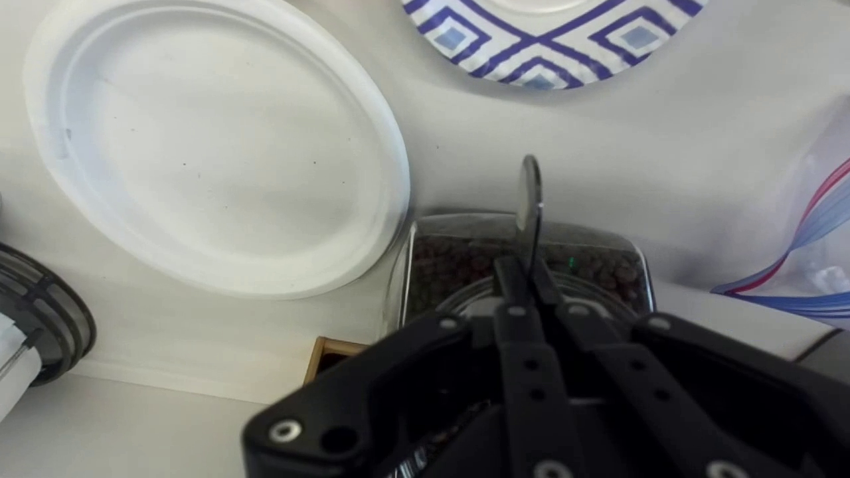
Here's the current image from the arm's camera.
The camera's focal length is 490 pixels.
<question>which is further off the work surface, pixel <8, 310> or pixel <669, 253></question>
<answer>pixel <8, 310></answer>
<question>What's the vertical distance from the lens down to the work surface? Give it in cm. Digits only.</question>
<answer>27.1</answer>
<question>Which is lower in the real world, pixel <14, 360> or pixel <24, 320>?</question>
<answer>pixel <24, 320></answer>
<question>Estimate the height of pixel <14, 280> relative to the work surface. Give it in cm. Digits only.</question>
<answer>1.9</answer>
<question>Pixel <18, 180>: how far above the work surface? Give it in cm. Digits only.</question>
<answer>0.0</answer>
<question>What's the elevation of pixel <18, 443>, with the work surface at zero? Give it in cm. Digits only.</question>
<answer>6.8</answer>
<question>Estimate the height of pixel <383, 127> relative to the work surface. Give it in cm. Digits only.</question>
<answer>1.8</answer>
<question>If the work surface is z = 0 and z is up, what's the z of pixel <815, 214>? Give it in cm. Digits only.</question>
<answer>4.7</answer>
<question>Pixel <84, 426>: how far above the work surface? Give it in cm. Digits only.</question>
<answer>4.6</answer>
